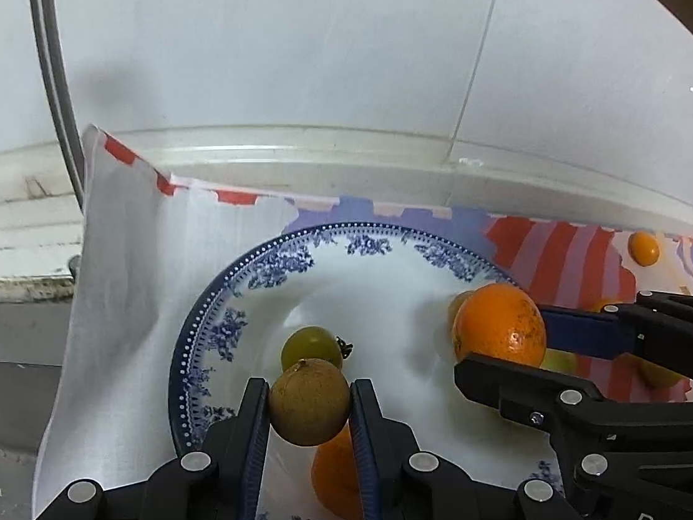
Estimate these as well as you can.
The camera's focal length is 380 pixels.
(1) To get the small brown round fruit near (307, 399) onto the blue-patterned plate near (377, 284), is the required image direction down or up?
Solution: up
(2) The orange near (498, 321) is fixed. To meet it, should the blue-patterned plate near (377, 284) go farther from the camera or closer to the camera? Reply with one of those two words.
Solution: closer
(3) Is the small brown round fruit near (307, 399) narrow enough for a parallel gripper with a 46 millimeters stroke?
Solution: Yes.
(4) Versus the small brown round fruit near (307, 399), is the blue-patterned plate near (377, 284) closer or farther in camera depth?
Solution: farther
(5) The small brown round fruit near (307, 399) is fixed in place; which horizontal direction should the orange near (498, 321) be shifted to reach it?
Solution: left
(6) The blue-patterned plate near (377, 284) is where the orange near (498, 321) has to end up. Which way does it move, left or right?
Solution: left
